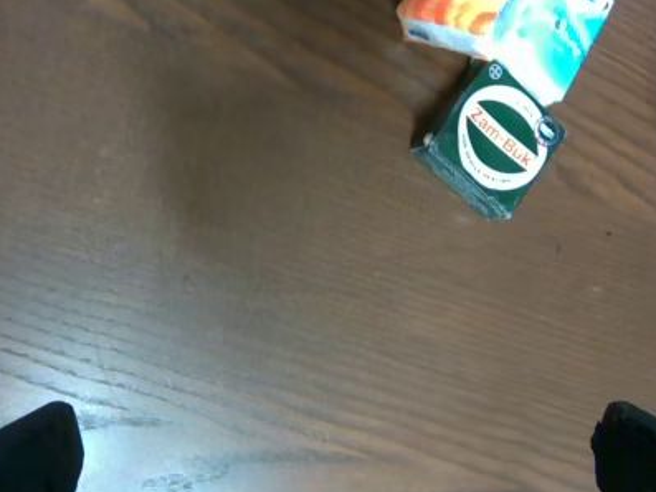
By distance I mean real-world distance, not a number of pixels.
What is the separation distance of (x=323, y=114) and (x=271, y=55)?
40 millimetres

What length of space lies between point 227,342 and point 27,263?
101mm

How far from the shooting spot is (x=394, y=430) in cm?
29.8

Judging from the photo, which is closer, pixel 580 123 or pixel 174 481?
pixel 174 481

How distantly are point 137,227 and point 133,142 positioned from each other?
4.1cm

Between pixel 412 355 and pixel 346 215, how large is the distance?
8.7 centimetres

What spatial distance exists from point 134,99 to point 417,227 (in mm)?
160

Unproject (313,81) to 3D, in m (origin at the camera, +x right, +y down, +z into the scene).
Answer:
(-0.008, -0.087, 0.283)

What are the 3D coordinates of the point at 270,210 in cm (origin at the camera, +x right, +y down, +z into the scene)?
(-3.0, -1.8, 27.8)

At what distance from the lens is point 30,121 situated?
0.25 m

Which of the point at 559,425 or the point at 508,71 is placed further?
the point at 559,425

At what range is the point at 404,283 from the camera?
0.977 feet

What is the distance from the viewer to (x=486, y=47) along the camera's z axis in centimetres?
26.6

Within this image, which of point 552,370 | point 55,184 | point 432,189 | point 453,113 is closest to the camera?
point 55,184

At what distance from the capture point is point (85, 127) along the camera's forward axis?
10.02 inches

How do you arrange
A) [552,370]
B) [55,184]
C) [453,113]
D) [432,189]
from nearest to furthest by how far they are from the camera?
[55,184] → [453,113] → [432,189] → [552,370]

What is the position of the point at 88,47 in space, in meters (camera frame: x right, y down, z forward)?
(-0.114, -0.095, 0.254)

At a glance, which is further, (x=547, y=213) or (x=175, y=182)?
(x=547, y=213)

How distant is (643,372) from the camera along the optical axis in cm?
34.2

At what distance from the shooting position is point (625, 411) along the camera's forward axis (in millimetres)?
86

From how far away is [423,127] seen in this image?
0.30 metres

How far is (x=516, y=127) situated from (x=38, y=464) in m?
0.27

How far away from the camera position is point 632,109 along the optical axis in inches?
13.25
